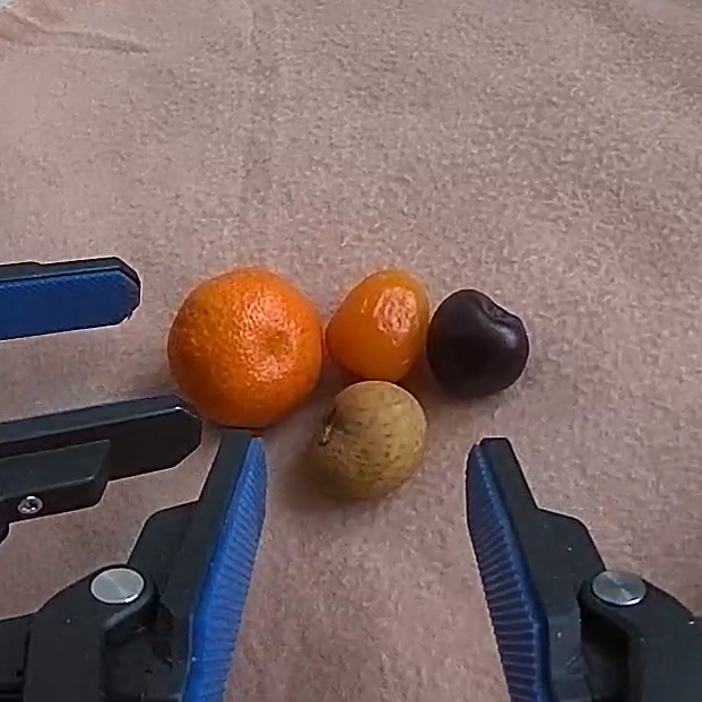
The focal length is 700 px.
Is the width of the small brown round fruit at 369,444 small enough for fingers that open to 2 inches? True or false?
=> True.
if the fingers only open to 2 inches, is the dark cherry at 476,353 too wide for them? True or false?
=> False.
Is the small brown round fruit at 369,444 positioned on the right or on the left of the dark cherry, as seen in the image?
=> left
